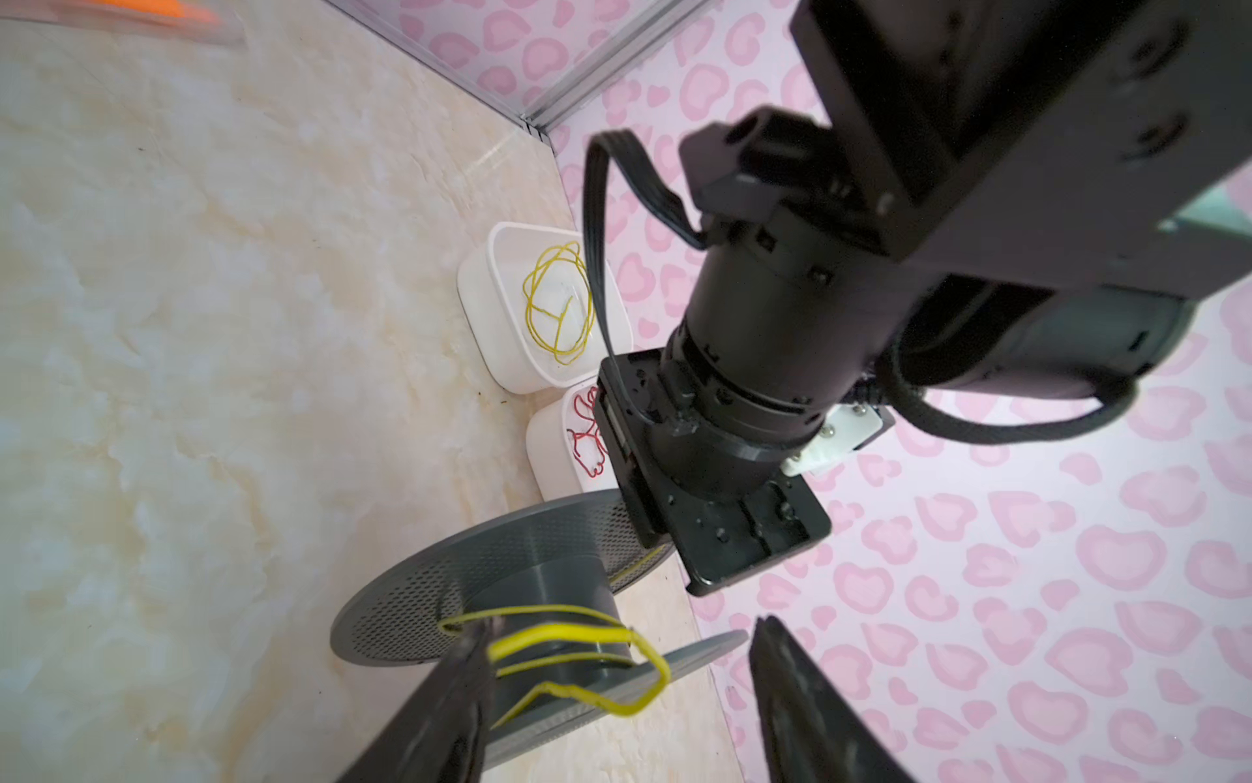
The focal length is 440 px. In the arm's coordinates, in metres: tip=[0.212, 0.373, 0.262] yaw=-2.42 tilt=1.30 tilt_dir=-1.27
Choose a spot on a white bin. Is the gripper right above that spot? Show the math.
White bin: at (493, 273)
Going straight down, the gripper lands at: (185, 688)
Offset right in the image ≈ 0.069 m
Offset up in the image ≈ 0.298 m
Image right, in the arm's axes = (cos(yaw), sin(yaw)) = (cos(-2.42), sin(-2.42)) = (-0.751, -0.661)
Image up, in the arm's axes = (-sin(yaw), cos(yaw)) = (0.661, -0.751)
Move = offset right × image right + offset up × image up = 0.069 × (-0.751, -0.661) + 0.298 × (0.661, -0.751) = (0.145, -0.269) m
New position = tip + move = (0.212, 0.373) + (0.145, -0.269) = (0.357, 0.104) m
Distance to move = √(0.145² + (-0.269)²) = 0.306 m
Lined up (within 0.02 m)? 0.306 ≥ 0.02, so no
